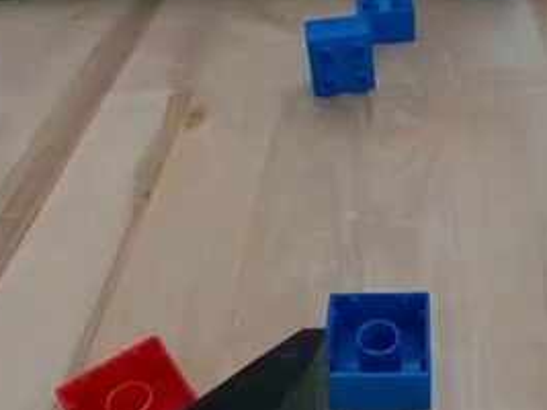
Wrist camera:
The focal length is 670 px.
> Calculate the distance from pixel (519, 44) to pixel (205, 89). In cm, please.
17.3 centimeters
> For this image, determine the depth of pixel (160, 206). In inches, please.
11.7 inches
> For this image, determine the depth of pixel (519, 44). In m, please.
0.356 meters
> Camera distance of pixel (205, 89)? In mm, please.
366 millimeters
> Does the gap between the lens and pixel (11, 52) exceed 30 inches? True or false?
False
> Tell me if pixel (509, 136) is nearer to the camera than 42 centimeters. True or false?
True
